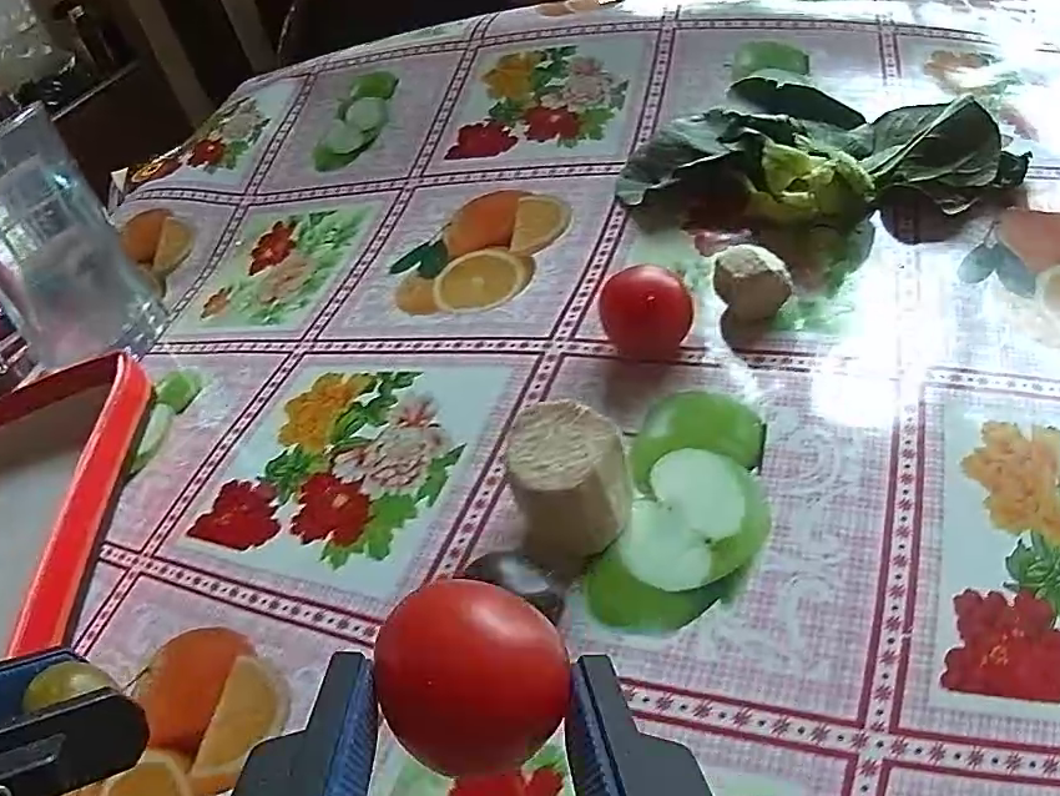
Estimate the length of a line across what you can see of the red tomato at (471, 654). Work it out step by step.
Actual size ≈ 3.2 cm
Edges: (468, 575), (477, 777)
Size in pixels = sqrt((477 - 468)^2 + (777 - 575)^2) = 202 px
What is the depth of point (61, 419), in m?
0.349
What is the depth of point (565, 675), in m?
0.115
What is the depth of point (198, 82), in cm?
163.4
